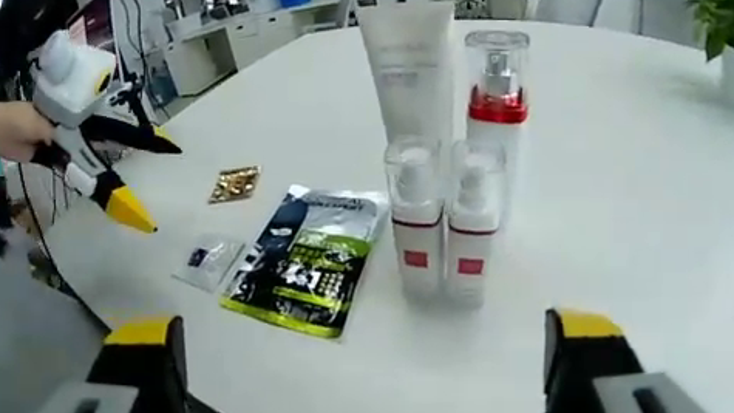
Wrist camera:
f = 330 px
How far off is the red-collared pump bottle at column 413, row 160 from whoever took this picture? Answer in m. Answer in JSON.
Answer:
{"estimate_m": 0.164}
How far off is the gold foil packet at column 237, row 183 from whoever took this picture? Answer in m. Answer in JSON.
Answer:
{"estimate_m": 0.401}
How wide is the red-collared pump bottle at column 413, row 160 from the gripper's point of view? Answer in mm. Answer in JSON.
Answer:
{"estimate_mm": 27}
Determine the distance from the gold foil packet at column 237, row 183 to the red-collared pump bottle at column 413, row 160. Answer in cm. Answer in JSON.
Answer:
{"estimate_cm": 30.4}
